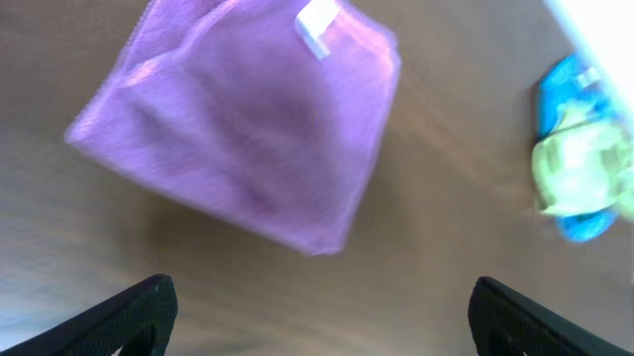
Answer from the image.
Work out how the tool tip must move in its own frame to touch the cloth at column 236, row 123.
left: 4.4 centimetres, up: 2.2 centimetres and forward: 9.9 centimetres

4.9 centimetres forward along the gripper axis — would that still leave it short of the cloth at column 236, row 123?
yes

